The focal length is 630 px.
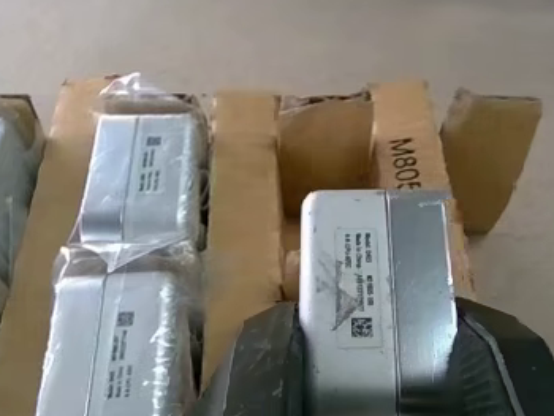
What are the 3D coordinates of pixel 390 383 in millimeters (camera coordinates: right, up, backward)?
(15, -24, -83)

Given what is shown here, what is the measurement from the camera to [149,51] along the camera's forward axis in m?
0.240

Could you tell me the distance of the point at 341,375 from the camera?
0.276ft

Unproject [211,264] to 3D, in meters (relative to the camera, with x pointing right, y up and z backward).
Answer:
(-0.015, -0.013, -0.144)

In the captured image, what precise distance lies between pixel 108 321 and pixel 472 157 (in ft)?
0.339

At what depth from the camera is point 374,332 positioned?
0.086m

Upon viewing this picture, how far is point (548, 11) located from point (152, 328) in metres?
0.223

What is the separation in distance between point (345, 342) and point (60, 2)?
0.737 ft

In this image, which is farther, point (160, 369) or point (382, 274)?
point (160, 369)

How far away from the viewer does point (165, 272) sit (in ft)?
0.421

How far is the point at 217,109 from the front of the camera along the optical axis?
0.580 ft

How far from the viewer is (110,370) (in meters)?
0.114

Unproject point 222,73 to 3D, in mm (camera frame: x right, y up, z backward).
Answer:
(-19, 47, -231)

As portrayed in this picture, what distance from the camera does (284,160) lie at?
0.560ft

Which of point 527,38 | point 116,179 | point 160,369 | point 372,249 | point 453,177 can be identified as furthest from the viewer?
point 527,38

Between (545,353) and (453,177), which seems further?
(453,177)

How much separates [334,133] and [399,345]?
0.091m

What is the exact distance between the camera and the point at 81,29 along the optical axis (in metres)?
0.251

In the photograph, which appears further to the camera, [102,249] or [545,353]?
[102,249]

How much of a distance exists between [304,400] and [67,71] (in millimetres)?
185

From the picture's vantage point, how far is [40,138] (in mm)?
171

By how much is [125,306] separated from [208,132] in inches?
2.37

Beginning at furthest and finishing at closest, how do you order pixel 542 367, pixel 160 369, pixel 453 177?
pixel 453 177
pixel 160 369
pixel 542 367
